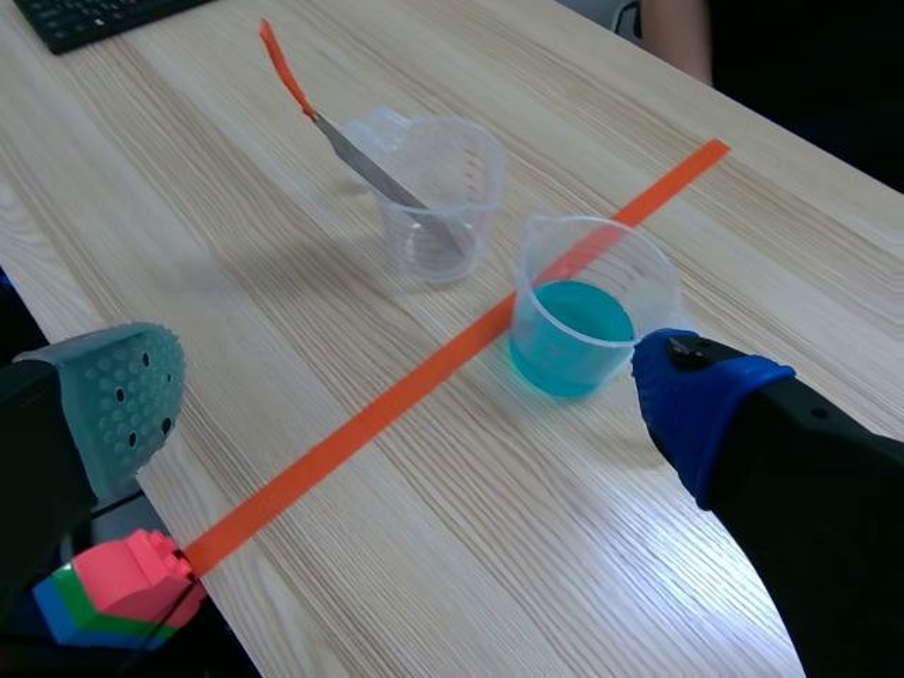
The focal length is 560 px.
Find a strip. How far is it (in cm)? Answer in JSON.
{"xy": [331, 452], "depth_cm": 35.1}
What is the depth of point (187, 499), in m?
0.334
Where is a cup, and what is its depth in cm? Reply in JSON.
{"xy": [598, 286], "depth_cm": 36.9}
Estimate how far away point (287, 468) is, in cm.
34.5
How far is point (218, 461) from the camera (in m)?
0.346
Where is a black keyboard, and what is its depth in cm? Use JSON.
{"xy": [67, 24], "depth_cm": 55.2}
